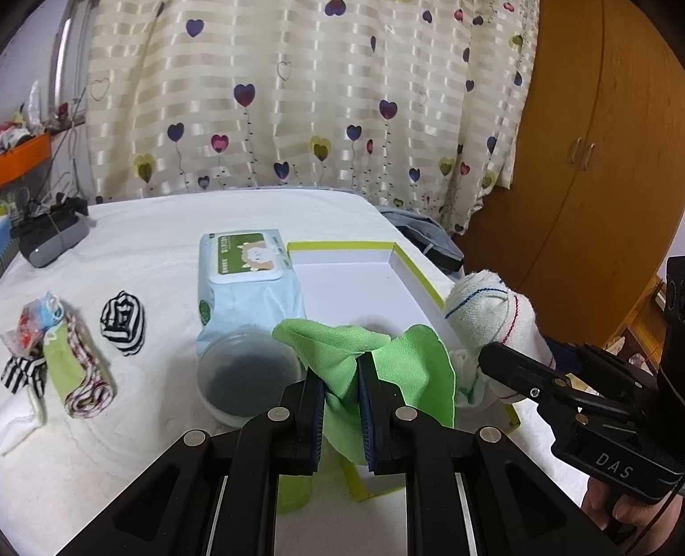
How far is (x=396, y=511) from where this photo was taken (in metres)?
0.141

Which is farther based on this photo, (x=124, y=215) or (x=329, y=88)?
(x=329, y=88)

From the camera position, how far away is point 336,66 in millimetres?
551

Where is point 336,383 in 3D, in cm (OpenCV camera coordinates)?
(-0.2, 3.9, 9.7)

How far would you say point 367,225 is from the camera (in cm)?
48.3

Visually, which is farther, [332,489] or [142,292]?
[142,292]

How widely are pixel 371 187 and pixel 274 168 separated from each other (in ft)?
1.181

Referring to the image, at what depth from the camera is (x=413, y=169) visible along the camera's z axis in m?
0.847

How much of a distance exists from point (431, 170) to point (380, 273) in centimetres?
68.5

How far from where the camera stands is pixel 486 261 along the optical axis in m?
0.993

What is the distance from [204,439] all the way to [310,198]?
1.677ft

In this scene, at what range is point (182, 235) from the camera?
14.03 inches

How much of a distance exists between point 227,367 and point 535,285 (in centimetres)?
99.2

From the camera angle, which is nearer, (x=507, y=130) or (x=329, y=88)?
(x=329, y=88)

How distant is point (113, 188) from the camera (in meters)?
0.441

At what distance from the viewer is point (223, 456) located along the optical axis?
2.37 inches

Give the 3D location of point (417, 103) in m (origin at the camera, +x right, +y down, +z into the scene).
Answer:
(0.231, -0.541, 0.704)
